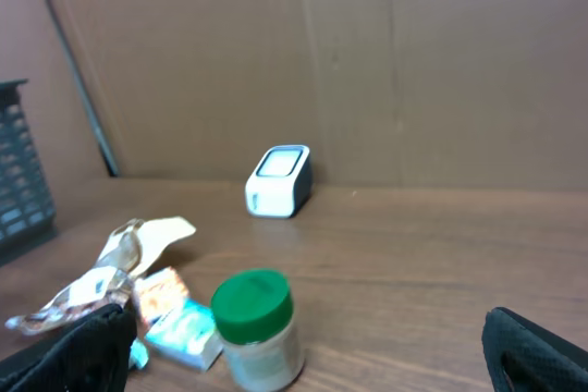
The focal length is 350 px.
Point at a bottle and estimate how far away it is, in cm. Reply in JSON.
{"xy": [250, 299], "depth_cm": 28.2}
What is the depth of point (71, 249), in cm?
60.4
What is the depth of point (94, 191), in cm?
90.1
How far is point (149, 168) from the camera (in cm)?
94.4
